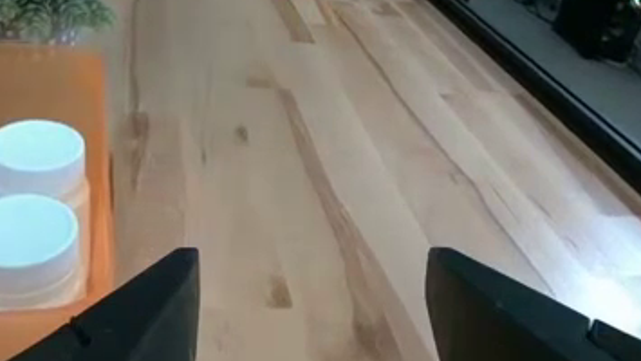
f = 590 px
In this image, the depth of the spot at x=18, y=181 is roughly 0.203 m.
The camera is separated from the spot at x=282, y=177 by 0.362 m.
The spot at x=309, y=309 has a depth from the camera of 0.277 m.
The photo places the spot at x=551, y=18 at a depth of 3.830 m.
